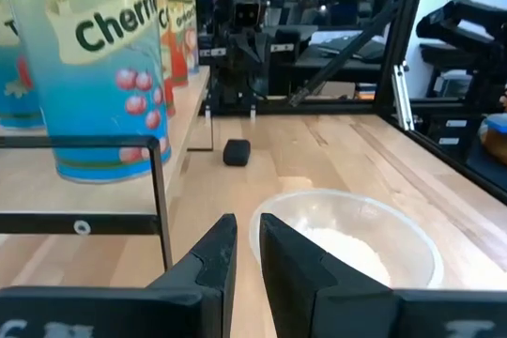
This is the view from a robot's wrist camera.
**Question:** What planar nudge makes the fingers point straight at the can at x=88, y=38? (in cm) Digits only. Count left and up as positive.
**Answer:** [6.4, 6.5]

**Question:** how far do I still have to push forward to be even with the small black block
(in cm) Digits only.
**Answer:** 38.9

**Question:** Gripper pointing at the small black block with under 3.6 cm of offset from its axis?
**Answer:** no

**Question:** Please say distance from gripper finger tip until the shelf board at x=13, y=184. (in cm) Digits only.
**Answer:** 12.6

**Question:** Is the can at x=88, y=38 beyond where the jaws end up after a 7 cm advance along their pointing direction?
**Answer:** no

